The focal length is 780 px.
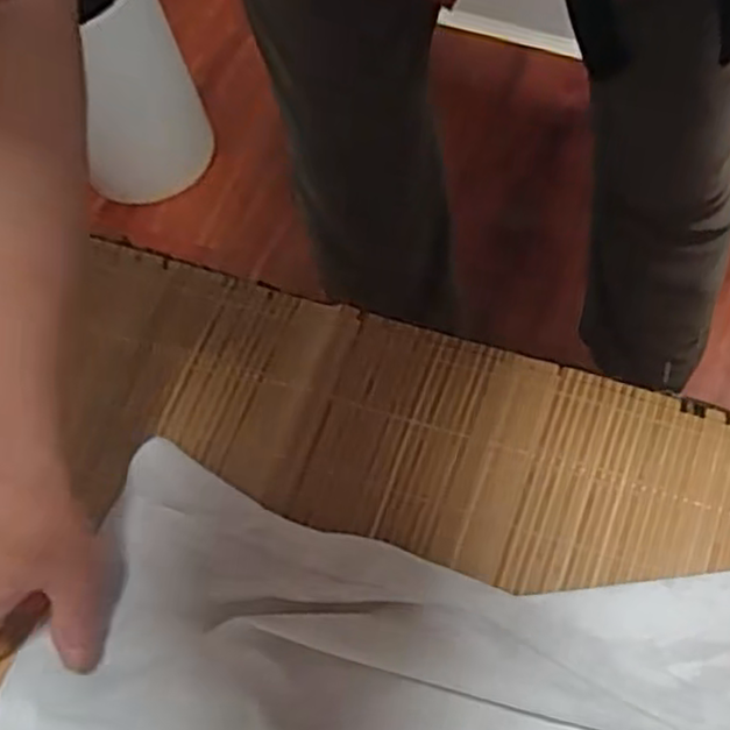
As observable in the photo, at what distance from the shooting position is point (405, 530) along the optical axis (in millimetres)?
500

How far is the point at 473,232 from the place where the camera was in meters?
1.018

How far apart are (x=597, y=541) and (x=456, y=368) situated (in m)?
0.158

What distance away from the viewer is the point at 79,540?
18.82 inches

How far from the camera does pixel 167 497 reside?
20.97 inches

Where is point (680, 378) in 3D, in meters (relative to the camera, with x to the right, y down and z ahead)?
(0.342, 0.012, 0.812)

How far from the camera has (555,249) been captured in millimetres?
1090

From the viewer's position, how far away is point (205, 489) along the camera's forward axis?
530 millimetres

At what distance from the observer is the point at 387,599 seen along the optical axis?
1.542 feet

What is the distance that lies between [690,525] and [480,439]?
15.2 centimetres

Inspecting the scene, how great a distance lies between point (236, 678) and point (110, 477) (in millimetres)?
162

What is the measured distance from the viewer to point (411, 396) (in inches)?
21.71

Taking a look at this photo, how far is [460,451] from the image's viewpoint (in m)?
0.524

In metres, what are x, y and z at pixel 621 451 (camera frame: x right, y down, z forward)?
(0.171, 0.055, 0.499)

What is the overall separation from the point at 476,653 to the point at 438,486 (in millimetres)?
118

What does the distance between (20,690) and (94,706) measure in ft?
0.154

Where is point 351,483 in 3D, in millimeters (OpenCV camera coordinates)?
(-7, 80, 526)
